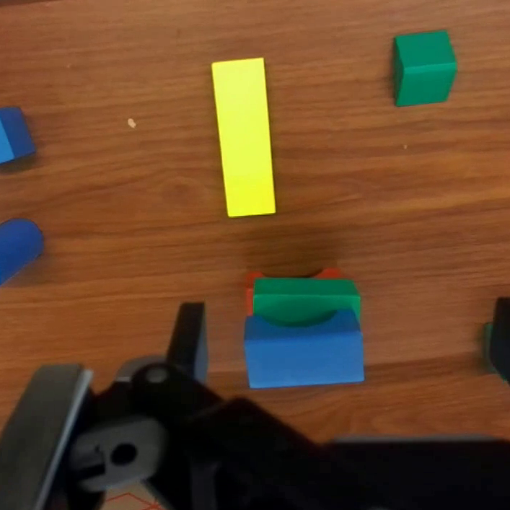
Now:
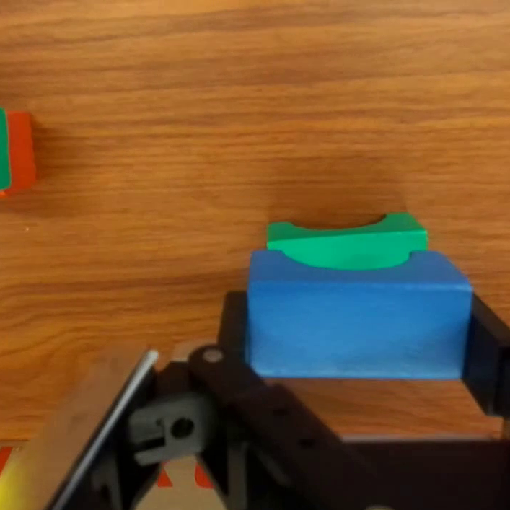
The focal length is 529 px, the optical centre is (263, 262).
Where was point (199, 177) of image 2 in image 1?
[437, 302]
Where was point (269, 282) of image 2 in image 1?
moved
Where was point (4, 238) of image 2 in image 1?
hidden
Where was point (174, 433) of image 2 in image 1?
on the gripper
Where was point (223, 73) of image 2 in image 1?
[458, 241]
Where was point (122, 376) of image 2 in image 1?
on the gripper
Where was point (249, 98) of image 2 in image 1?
[473, 254]
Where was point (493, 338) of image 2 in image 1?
on the gripper
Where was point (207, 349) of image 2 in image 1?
on the gripper
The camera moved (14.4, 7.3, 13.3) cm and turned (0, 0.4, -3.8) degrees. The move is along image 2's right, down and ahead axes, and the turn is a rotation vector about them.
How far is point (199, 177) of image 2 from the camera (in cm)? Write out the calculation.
In image 1: (437, 302)
Lens distortion: small
Without the rotation = (437, 302) rotated by (0, -0.4, 3.8) degrees = (430, 313)
Shift in x = 430 − 199 = 231 px
Pixels from centre = 430 − 263 = 167 px
Depth = (focal length × move right − pixels from centre × move ahead) / shift = (529 × 14.4 − 167 × 13.3) / 231 = (7617.6 − 2221.1) / 231 = 5396.5 / 231 = 23.4 cm
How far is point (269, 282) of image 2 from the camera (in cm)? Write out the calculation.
In image 1: it moved, so can't triangulate
Depth by eye ≈ 14.6 cm
